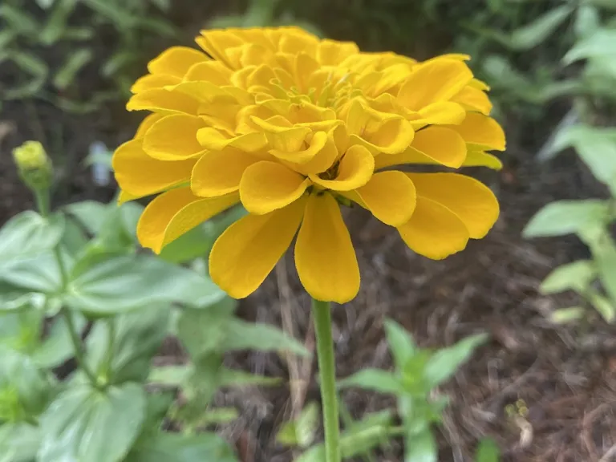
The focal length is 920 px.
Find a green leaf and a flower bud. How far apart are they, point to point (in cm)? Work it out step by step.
Green leaf: at (135, 284), depth: about 29.1 cm
Flower bud: at (34, 165), depth: about 27.6 cm
Offset in the image plane: about 4.6 cm
Depth offset = 29.1 - 27.6 = 1.5 cm
Straight-line distance = sqrt(offset in the image plane^2 + depth offset^2) = sqrt(4.6^2 + 1.5^2) = 4.8 cm
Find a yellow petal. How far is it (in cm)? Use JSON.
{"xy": [326, 253], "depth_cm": 21.7}
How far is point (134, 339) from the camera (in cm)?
31.4
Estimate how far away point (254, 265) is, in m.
0.22
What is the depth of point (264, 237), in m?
0.22
